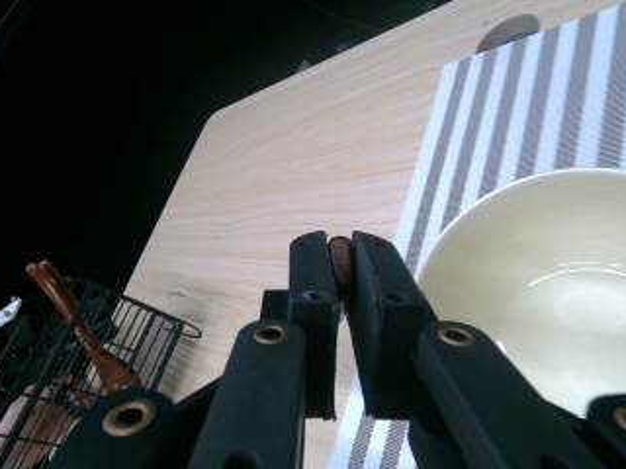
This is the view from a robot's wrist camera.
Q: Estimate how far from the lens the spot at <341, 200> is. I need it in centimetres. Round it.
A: Estimated at 40 cm.
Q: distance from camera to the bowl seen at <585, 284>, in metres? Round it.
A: 0.22 m from the camera.
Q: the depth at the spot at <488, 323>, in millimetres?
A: About 228 mm from the camera.
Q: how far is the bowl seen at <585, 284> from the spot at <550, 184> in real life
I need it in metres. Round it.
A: Just about 0.06 m.
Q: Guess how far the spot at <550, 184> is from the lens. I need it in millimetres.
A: Its depth is about 193 mm.
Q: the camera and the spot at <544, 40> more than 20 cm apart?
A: yes
